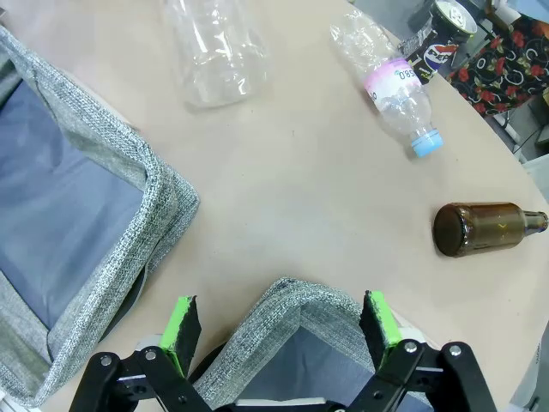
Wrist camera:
So how much further back is the point at (320,14) than the point at (148,378), then? I need it in millimetres. Roughly is fine. Answer in JSON.

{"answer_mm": 238}

Range to the point at (212,69)? I need it in millimetres. Roughly is fine. Answer in JSON.

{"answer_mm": 286}

Guess how far the point at (270,253) is from the lens. I need it in millimetres. Roughly is fine. Answer in JSON.

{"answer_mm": 268}

Can you tell how far the point at (215,114) is from the camera? I need it in millimetres. Roughly is fine. Answer in JSON.

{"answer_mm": 279}

I'd like to know the distance between the point at (89,73) and the point at (320,14). I need it in millimetres. Roughly is fine. Answer in JSON.

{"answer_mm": 275}

Work out how far the point at (89,73) is from the camera's viewpoint. I need it in millimetres. Roughly is fine. Answer in JSON.

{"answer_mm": 266}

